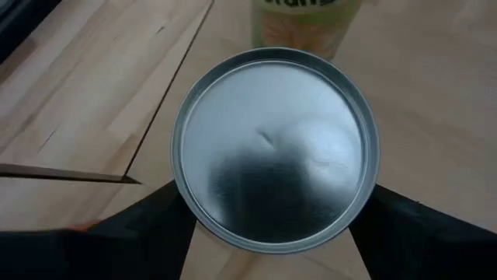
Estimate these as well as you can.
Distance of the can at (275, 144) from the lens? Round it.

3 inches

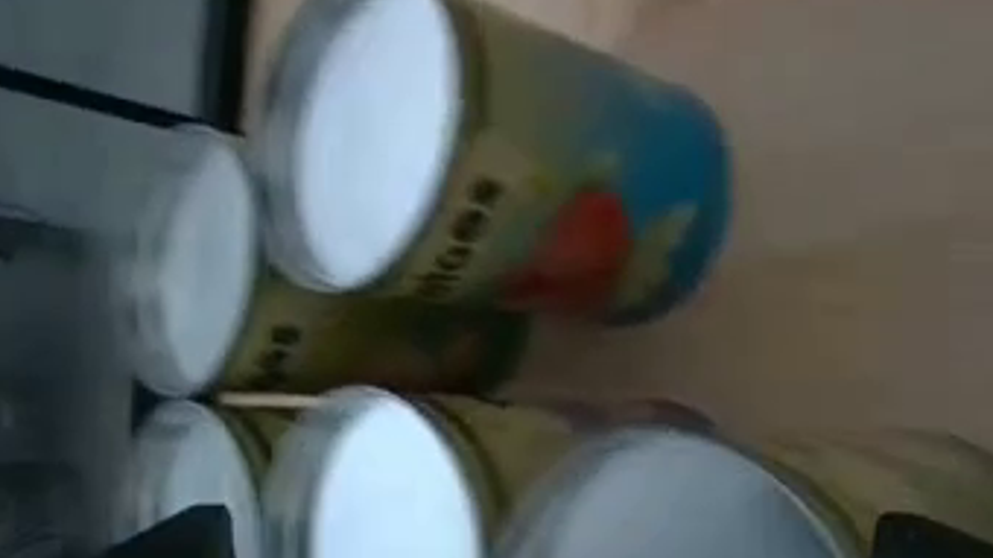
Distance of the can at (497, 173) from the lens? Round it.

7 inches

